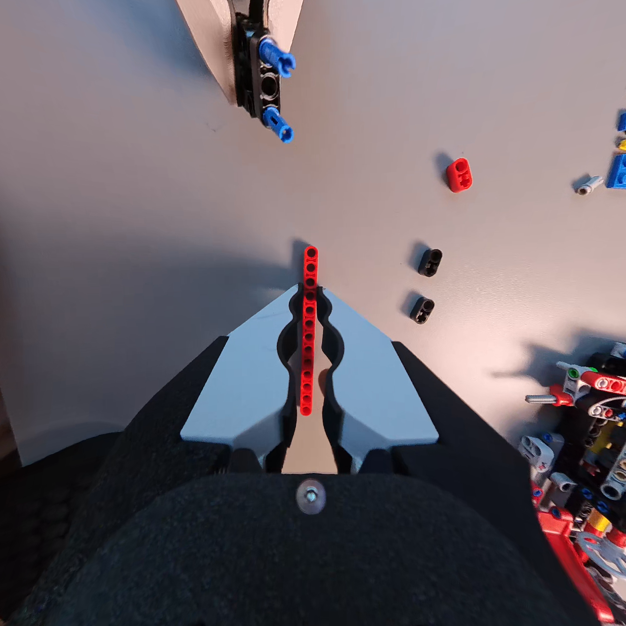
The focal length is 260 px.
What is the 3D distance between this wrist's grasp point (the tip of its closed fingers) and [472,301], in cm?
9.6

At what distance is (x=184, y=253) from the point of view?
15.0 centimetres

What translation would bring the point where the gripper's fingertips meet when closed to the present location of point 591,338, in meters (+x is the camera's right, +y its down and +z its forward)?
(0.172, 0.030, 0.009)

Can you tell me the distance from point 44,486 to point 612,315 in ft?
1.190

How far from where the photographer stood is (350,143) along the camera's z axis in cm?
13.7

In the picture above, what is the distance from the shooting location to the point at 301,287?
0.422ft

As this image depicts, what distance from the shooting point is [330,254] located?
0.150 m

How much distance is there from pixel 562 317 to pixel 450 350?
0.069m

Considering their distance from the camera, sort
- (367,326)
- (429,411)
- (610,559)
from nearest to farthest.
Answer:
(429,411) < (367,326) < (610,559)

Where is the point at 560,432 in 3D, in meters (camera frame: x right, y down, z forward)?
(0.160, 0.077, 0.169)

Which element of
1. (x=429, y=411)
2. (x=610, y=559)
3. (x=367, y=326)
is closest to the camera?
(x=429, y=411)

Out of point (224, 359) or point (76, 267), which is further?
point (76, 267)

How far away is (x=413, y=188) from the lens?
0.142m

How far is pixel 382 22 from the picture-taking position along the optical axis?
0.125m

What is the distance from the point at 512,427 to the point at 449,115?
19.4cm

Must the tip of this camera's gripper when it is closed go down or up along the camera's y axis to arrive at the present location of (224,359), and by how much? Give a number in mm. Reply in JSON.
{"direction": "down", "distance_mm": 30}

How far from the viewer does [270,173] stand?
0.140 meters

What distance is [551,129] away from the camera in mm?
136

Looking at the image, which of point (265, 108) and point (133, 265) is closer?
point (265, 108)

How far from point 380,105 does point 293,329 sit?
4.84 inches

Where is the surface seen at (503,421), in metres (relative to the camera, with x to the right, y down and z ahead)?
(0.127, 0.073, 0.175)

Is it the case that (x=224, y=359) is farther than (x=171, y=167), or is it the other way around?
(x=171, y=167)

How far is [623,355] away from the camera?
15.2 cm

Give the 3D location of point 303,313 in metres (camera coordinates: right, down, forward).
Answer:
(-0.006, 0.000, 0.150)

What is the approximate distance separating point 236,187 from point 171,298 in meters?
0.074

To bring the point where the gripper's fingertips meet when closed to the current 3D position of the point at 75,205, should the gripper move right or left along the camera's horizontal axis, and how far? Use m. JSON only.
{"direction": "left", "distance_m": 0.130}

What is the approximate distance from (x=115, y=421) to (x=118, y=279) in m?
0.095
